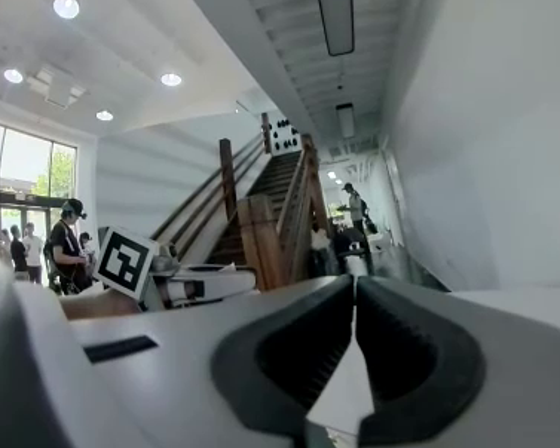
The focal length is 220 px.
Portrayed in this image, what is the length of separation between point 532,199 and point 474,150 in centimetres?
48.1

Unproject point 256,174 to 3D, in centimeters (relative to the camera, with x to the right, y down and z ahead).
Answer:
(-54.7, -107.0, 502.0)

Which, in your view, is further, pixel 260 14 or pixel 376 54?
pixel 376 54

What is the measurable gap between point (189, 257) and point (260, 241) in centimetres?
182.0

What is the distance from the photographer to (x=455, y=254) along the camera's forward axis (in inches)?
60.14

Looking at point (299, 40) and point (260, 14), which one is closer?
point (260, 14)

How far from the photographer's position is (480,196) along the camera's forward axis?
922mm

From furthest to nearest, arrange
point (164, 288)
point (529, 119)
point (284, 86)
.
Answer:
point (284, 86) → point (529, 119) → point (164, 288)

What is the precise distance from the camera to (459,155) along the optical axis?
1036 millimetres

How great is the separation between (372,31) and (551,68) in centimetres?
178.0

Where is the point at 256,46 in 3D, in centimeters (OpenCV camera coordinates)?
(-29.2, -138.4, 150.7)

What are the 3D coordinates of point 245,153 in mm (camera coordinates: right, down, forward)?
(-786, -1484, 4860)

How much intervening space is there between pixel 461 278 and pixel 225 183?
11.635 feet

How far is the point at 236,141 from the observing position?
4619 mm

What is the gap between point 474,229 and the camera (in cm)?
109.3

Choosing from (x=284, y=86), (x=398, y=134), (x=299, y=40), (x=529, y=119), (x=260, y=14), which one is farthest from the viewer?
(x=398, y=134)

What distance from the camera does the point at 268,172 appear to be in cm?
507.1

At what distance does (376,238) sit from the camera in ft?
15.845

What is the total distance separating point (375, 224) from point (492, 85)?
14.865ft

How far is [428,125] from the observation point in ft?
4.593

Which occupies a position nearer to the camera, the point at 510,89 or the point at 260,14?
the point at 510,89

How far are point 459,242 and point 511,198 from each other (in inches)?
33.67

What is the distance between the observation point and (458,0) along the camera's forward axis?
0.478 meters
